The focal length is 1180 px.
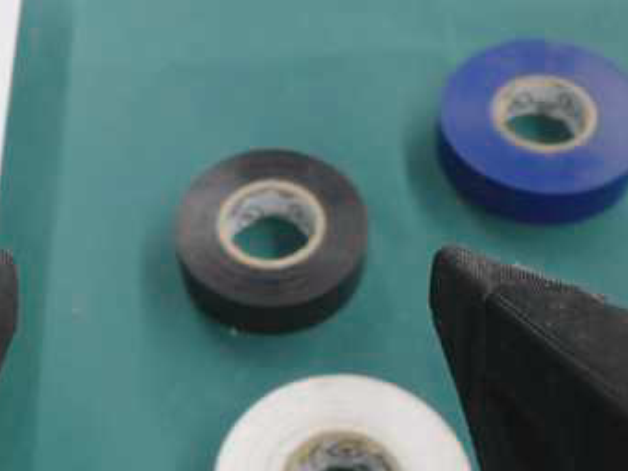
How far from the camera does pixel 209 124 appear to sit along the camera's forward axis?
0.461 metres

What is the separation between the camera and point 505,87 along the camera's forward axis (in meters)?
0.450

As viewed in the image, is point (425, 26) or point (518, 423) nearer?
point (518, 423)

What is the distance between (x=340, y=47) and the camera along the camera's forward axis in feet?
1.593

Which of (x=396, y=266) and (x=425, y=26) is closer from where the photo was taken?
(x=396, y=266)

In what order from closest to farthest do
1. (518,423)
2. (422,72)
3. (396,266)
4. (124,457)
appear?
(518,423), (124,457), (396,266), (422,72)

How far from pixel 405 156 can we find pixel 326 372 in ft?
0.325

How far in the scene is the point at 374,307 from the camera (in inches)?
16.21

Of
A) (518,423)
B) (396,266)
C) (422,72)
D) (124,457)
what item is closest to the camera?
(518,423)

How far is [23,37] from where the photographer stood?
490 millimetres

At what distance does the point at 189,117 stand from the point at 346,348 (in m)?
0.120

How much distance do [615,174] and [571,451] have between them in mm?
315

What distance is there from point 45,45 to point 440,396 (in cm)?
22.3

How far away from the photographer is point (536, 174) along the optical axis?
42.4 centimetres

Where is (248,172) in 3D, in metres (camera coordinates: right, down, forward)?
(-0.023, -0.022, 0.424)

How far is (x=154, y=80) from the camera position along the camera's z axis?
0.475 meters

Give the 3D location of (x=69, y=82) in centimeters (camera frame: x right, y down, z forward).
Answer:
(-9.9, -6.2, 47.4)

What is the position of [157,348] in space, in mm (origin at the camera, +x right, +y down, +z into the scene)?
(-53, 39, 400)

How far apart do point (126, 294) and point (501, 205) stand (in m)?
0.138

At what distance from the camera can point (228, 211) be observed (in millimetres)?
415

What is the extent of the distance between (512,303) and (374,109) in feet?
1.096

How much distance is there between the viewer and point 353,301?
41.3 cm
